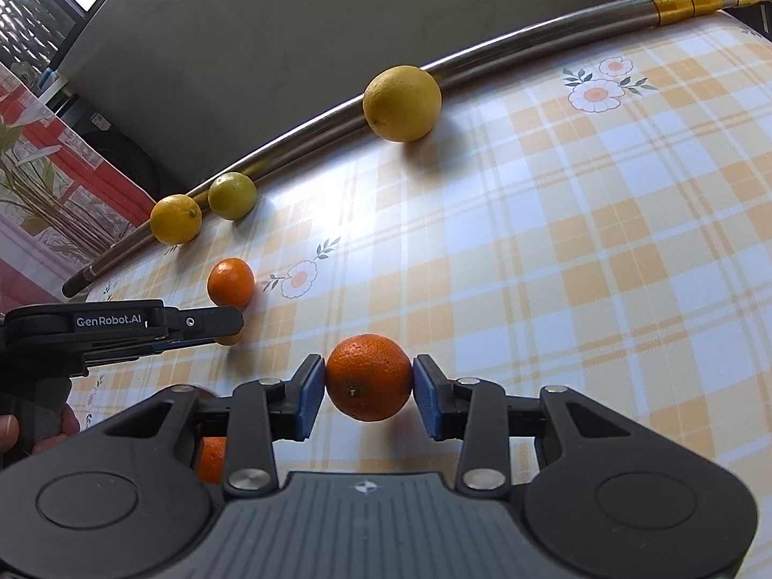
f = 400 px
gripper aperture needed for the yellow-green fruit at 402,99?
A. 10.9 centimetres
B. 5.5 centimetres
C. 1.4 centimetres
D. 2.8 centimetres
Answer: B
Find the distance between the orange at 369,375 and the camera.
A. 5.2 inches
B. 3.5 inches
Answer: A
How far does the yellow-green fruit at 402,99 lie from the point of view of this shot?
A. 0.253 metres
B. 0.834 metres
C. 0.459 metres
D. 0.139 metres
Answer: A
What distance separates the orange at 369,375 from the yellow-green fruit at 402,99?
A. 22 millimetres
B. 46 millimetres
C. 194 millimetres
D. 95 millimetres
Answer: C
